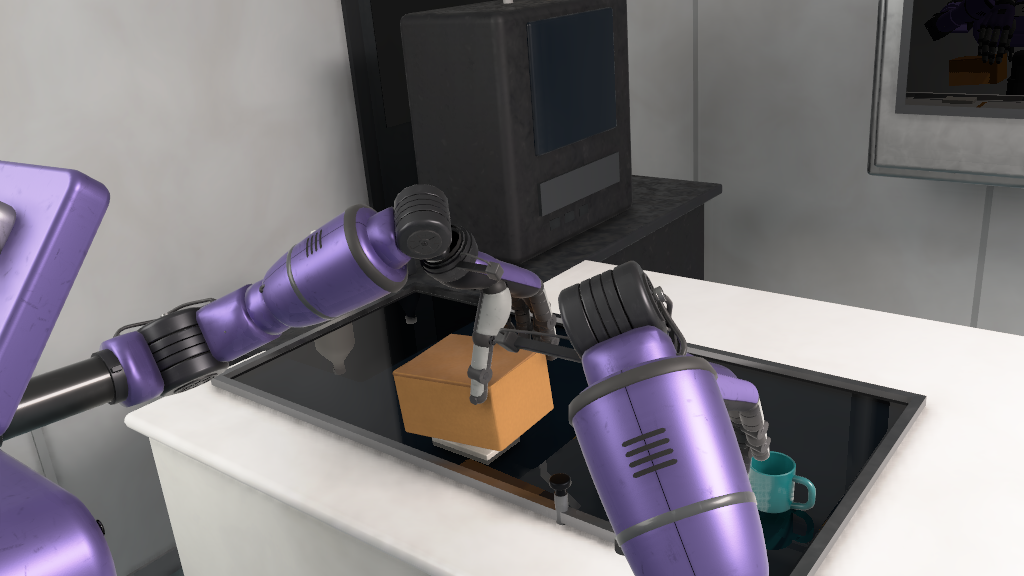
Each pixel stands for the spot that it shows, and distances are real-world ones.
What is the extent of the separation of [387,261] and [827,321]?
1.251 m

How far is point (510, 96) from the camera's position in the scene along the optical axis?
8.056 ft

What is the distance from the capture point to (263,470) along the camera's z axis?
5.528 feet

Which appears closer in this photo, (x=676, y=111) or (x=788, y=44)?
(x=788, y=44)

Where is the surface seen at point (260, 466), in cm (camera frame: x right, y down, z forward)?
(-48.3, 34.3, 169.9)

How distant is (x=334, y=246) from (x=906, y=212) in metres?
2.875

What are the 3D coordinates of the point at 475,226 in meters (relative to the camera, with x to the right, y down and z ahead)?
(-0.110, -0.185, 2.665)

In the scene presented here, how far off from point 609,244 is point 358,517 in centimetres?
146.8

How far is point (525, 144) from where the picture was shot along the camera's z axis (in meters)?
2.544

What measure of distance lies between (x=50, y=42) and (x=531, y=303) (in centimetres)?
159.1

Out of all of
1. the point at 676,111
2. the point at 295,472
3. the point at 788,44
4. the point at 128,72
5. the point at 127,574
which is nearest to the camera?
the point at 295,472

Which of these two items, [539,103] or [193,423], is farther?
[539,103]

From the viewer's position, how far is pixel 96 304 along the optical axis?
2.488 meters

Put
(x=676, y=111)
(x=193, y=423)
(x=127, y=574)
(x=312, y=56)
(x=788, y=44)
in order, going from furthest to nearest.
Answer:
(x=676, y=111), (x=788, y=44), (x=312, y=56), (x=127, y=574), (x=193, y=423)

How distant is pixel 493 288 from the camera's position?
1.386 meters

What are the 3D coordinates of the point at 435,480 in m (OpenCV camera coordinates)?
(-0.139, 0.350, 1.608)

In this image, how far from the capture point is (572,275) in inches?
100.16

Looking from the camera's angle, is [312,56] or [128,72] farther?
[312,56]

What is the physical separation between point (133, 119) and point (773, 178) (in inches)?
100.27

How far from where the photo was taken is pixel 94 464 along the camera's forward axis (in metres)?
2.562

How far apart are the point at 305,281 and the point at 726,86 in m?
2.897

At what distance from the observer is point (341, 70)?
3038 mm

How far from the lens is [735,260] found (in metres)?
4.037
